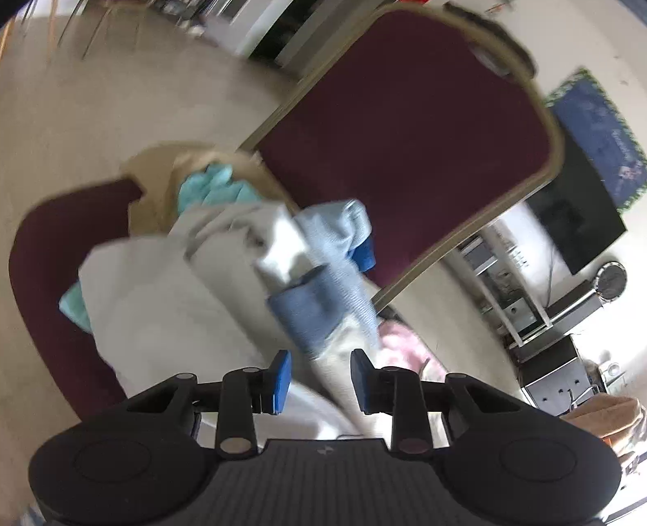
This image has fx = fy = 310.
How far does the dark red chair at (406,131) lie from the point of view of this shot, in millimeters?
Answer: About 418 mm from the camera.
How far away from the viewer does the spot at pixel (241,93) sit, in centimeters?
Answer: I'd say 205.2 cm.
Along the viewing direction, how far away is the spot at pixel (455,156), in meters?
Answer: 0.405 m, roughly.
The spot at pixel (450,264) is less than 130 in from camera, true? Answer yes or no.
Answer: Yes.
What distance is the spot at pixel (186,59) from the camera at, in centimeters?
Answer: Looks like 192.1 cm.
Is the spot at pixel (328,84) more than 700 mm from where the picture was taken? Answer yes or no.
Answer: No.
